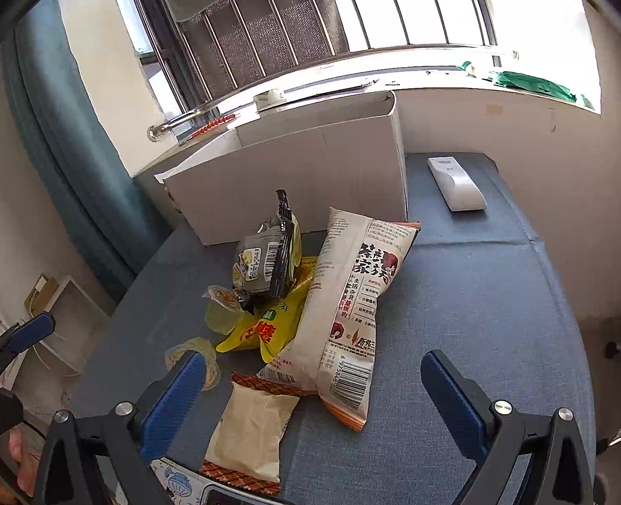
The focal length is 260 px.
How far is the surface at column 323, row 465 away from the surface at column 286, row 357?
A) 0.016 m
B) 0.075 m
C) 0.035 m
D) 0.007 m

B)

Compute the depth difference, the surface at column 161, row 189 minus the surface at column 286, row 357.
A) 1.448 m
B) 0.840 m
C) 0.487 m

C)

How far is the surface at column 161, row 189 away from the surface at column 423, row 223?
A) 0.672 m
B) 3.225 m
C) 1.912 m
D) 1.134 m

A)

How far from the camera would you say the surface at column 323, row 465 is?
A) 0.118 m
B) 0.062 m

A)

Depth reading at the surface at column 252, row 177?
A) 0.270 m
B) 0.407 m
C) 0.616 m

A)

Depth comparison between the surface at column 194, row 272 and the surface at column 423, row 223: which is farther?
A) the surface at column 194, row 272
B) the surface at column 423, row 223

A)

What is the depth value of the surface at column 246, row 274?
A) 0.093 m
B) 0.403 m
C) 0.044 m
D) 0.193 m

D)

